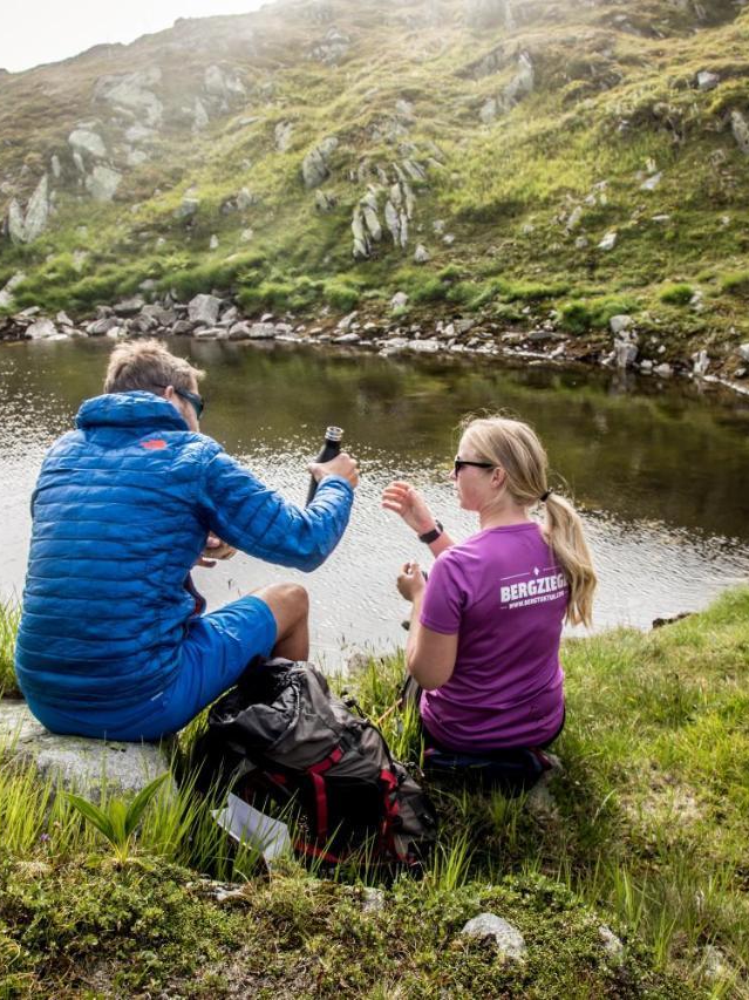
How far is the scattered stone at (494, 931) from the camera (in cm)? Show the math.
Edges: (467, 921), (526, 952)
True size ≈ 24.6 cm
Apparent size = √((526 − 467)² + (952 − 921)²) = 67 px
Focal length ≈ 720 px
Depth = focal length × true size ÷ apparent size = 720 × 24.6 ÷ 67 = 264.4 cm
